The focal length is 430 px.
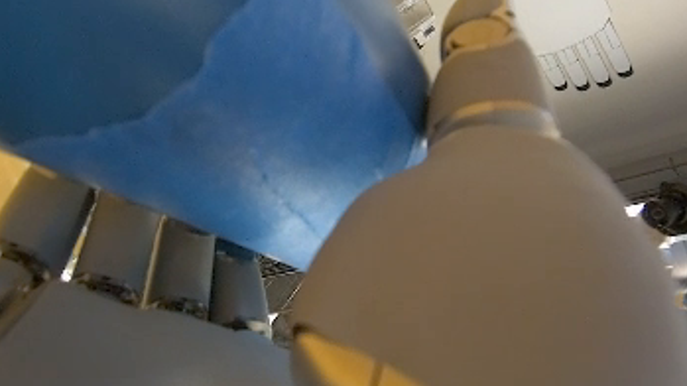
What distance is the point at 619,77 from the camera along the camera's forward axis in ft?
12.46

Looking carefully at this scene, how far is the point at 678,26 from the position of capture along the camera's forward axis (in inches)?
137.09

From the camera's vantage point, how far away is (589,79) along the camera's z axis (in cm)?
388.4

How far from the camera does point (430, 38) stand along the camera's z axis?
424.2 cm

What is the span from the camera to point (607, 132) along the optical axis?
4.03 m

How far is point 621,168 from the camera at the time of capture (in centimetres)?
411.7

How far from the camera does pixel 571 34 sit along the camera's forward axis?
3725 millimetres
